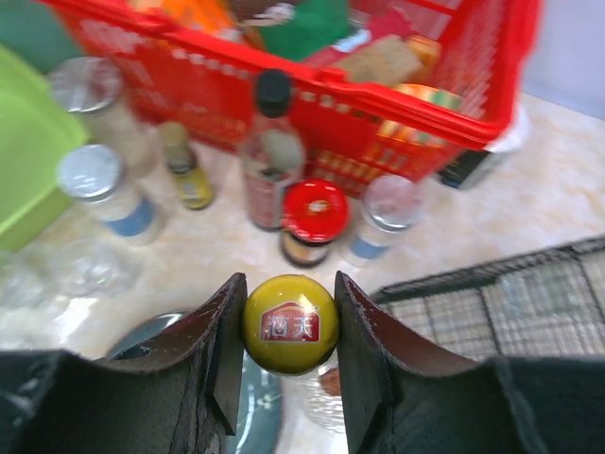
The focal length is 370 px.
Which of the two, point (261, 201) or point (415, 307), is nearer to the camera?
point (261, 201)

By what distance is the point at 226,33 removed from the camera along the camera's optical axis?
466 millimetres

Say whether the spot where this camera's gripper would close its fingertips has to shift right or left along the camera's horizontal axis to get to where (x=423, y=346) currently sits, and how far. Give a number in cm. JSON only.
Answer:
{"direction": "right", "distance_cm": 2.9}

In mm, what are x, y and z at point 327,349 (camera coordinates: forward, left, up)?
(119, -8, -38)

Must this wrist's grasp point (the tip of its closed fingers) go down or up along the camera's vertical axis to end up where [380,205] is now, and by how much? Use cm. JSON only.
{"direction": "up", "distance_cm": 4.4}

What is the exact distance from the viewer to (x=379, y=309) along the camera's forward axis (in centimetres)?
10.5

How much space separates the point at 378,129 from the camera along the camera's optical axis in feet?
1.135

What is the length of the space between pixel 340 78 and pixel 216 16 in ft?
0.902

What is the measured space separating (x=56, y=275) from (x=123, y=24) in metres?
0.311

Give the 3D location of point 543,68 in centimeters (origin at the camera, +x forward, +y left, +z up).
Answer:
(59.2, -38.9, 26.1)

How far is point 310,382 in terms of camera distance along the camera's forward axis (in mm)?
434

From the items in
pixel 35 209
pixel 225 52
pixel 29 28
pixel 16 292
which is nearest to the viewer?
pixel 225 52

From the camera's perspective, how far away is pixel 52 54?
1.709ft

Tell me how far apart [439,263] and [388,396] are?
0.474 meters

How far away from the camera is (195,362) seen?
0.229 ft

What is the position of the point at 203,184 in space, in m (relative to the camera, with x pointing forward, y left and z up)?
(0.449, 0.120, 0.055)

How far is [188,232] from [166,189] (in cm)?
7.0

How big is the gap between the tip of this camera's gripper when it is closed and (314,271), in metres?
0.337

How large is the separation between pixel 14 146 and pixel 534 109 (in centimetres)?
79.4

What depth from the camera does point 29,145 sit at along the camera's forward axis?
1.651 ft

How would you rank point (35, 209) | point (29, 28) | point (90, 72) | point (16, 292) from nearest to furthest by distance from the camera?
point (90, 72) < point (35, 209) < point (16, 292) < point (29, 28)

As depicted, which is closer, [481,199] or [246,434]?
[246,434]

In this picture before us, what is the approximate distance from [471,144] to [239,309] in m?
0.259

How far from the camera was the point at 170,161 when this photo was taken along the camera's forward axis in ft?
1.261

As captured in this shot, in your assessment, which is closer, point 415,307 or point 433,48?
point 415,307

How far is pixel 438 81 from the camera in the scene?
1.620ft

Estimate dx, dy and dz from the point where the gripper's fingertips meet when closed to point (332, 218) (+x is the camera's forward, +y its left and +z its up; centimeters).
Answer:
(21.6, -3.3, 3.1)
